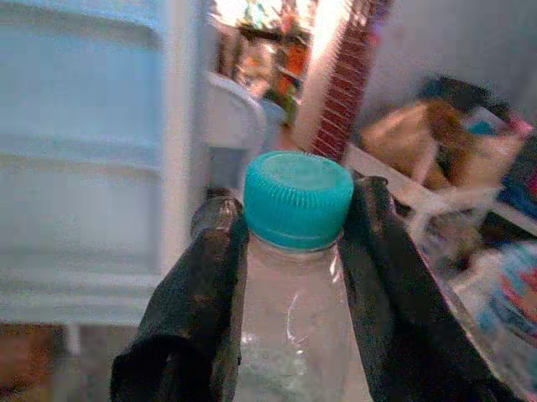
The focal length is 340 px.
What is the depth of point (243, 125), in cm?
71.8
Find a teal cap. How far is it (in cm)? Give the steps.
Location: (297, 199)
Edge pixels: (244, 188), (347, 214)
Size in pixels = √((347 - 244)² + (214 - 188)²) = 106 px
Physical size ≈ 2.7 cm
Depth = focal length × physical size / size in pixels = 340 × 2.7 / 106 = 8.7 cm
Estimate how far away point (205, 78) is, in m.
0.455
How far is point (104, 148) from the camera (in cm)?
50.1
